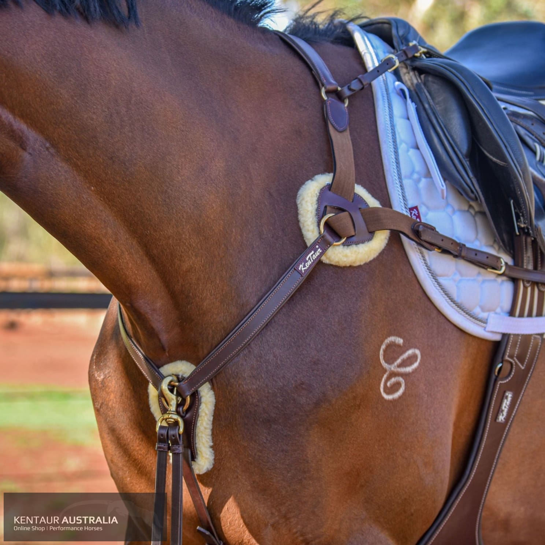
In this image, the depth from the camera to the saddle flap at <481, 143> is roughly 131 centimetres.
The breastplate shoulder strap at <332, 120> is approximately 3 centimetres in width.
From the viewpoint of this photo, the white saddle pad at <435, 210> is 130 centimetres away.
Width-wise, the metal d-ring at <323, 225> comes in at 4 centimetres.
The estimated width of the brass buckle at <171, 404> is 3 centimetres.
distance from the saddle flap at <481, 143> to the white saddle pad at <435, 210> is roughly 12 centimetres
